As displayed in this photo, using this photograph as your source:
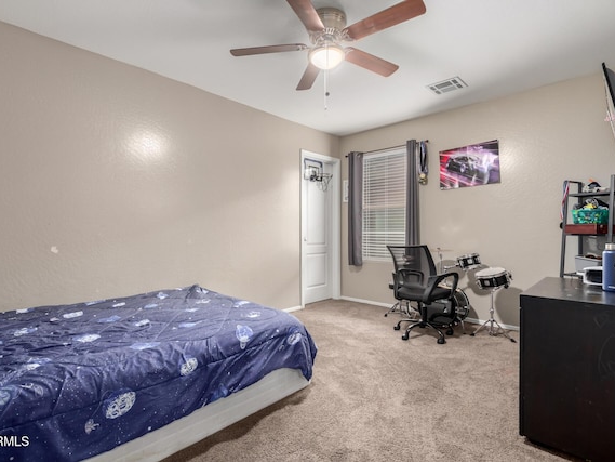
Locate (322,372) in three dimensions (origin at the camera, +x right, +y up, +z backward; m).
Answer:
(0.12, -1.13, -2.55)

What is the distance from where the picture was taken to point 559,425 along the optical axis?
1576 mm

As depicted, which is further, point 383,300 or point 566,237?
point 383,300

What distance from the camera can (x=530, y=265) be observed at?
351cm

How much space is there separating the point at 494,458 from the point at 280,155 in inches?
144

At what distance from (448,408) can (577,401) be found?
0.72m

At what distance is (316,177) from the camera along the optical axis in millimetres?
4963

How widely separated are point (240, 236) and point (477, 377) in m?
2.72

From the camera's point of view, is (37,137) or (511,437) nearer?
(511,437)

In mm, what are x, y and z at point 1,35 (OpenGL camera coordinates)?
(-2269, 1450, -2295)

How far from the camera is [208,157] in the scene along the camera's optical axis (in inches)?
139

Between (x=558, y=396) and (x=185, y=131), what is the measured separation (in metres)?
3.57

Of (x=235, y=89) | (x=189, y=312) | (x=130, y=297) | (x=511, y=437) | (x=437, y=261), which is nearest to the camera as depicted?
(x=511, y=437)

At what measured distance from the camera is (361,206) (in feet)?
16.2

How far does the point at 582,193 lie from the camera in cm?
291

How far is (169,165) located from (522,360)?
10.6 ft

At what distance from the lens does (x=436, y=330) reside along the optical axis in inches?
131

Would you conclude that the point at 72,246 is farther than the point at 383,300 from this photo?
No

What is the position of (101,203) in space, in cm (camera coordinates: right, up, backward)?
(-183, 24, -277)

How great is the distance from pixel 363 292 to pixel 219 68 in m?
3.58

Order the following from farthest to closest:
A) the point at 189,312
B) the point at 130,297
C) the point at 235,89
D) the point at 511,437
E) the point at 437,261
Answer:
the point at 437,261 > the point at 235,89 > the point at 130,297 > the point at 189,312 > the point at 511,437

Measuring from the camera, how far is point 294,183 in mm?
4461

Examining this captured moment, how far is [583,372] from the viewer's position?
151 cm
